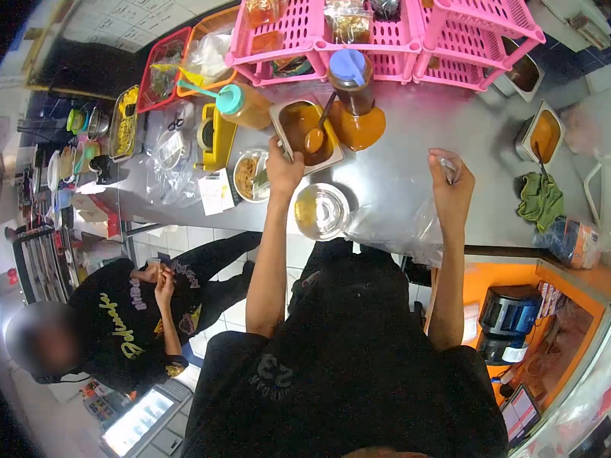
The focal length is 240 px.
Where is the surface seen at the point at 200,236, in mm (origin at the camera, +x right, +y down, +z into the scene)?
(-843, 58, 1757)

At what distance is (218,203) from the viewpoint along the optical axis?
604mm

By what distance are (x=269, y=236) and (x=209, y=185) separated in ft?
1.030

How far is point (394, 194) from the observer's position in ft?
2.761

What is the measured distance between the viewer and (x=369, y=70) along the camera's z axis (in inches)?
12.94

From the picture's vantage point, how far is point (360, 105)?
18.88 inches

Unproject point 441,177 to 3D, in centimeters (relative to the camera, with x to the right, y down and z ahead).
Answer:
(20.5, -8.0, 30.9)

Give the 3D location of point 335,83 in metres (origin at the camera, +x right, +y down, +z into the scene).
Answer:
(0.048, -0.255, 0.352)

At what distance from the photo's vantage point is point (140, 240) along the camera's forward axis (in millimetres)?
2026

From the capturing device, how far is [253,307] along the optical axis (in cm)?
37.1

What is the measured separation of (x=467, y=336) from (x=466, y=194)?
0.514m

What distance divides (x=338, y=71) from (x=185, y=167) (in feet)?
1.658

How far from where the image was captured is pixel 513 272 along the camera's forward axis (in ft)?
1.492

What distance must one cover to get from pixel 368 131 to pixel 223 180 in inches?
15.40

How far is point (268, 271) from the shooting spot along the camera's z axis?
0.381 meters

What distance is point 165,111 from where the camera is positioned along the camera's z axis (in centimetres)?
60.0

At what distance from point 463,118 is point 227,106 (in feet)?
2.072
